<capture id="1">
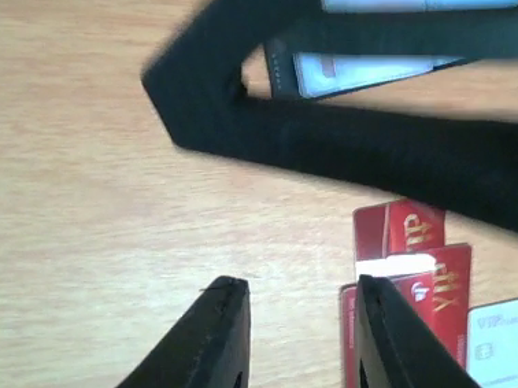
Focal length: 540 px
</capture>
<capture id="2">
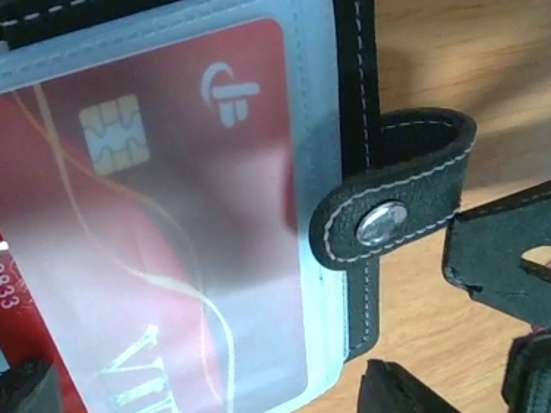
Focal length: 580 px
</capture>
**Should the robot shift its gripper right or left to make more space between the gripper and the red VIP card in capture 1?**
left

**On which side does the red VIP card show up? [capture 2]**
left

